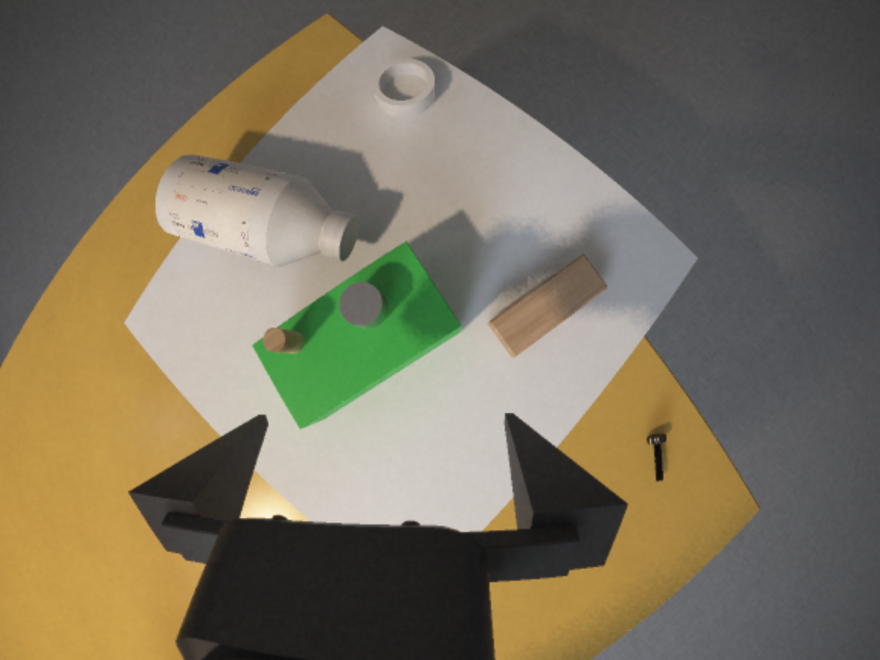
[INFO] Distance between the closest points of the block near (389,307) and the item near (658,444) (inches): 5.9
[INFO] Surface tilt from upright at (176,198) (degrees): 71
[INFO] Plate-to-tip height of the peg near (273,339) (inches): 1.2
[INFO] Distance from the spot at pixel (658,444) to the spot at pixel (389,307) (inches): 8.0
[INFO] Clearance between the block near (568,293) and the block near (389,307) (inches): 0.7
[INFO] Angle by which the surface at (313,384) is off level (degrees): 0
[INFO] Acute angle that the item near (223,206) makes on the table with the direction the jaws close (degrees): 20
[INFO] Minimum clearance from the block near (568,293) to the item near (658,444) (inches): 4.0
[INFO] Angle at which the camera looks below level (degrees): 85
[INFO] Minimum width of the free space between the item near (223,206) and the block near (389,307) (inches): 0.7
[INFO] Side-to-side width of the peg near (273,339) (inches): 0.5
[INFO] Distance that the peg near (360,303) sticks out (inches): 0.8
